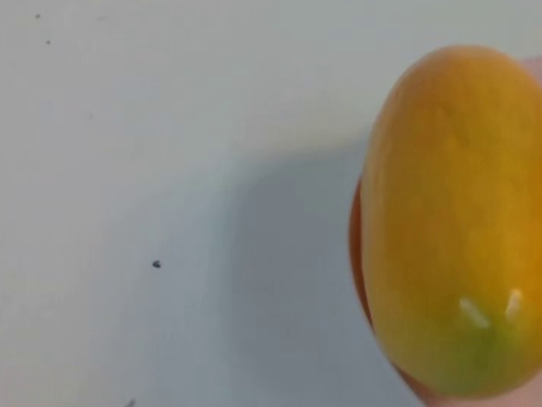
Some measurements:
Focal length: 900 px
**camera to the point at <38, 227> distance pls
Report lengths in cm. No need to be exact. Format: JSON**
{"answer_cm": 30}

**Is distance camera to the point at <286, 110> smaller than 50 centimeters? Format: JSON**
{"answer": true}

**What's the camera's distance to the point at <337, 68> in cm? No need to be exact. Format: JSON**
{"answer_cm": 35}

